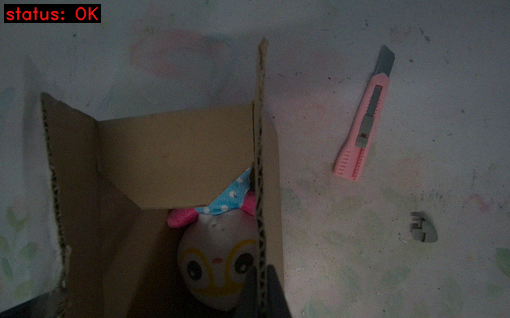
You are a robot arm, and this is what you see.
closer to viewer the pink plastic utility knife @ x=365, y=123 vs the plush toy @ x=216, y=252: the plush toy
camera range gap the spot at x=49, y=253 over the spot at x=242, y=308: 31.0 cm
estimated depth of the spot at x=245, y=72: 30.9 cm
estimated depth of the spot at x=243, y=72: 31.0 cm
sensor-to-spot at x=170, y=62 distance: 33.4 cm
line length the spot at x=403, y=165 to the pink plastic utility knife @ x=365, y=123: 7.7 cm
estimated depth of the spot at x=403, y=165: 26.7 cm
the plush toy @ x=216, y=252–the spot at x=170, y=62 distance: 29.1 cm
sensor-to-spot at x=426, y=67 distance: 26.4 cm
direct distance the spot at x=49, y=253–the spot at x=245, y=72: 48.1 cm
